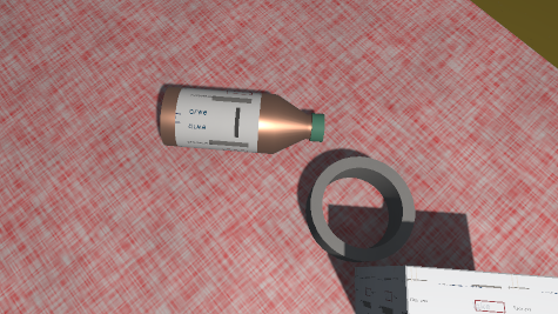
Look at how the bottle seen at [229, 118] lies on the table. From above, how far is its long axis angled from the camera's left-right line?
4°.
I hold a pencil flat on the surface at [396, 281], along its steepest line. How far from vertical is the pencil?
0°.
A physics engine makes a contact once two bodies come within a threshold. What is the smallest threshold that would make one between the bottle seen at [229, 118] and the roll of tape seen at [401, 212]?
27 mm.
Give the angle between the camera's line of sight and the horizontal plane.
75°.
